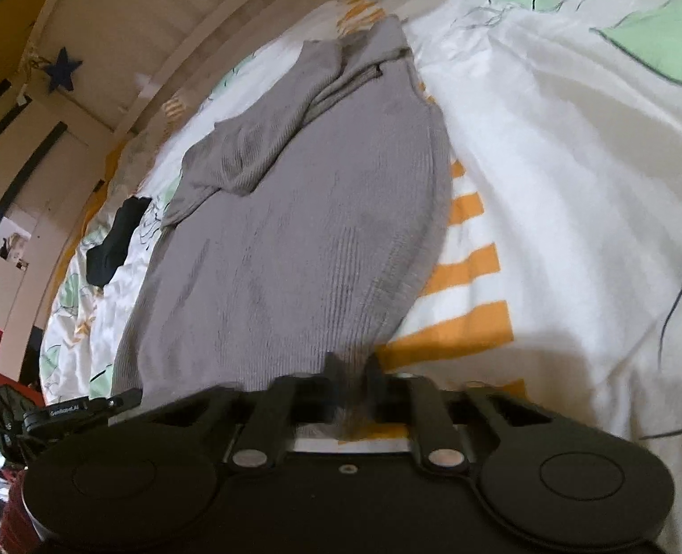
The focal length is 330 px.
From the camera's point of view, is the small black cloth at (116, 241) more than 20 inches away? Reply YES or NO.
YES
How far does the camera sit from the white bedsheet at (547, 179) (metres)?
About 0.123 metres from the camera.
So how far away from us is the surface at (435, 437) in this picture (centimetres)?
That's 6.2 centimetres.
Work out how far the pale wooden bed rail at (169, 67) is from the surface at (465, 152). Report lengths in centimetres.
About 138.5 centimetres, straight-line.
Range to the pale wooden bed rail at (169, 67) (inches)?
40.1 inches from the camera.
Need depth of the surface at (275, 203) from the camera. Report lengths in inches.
Around 10.8 inches.
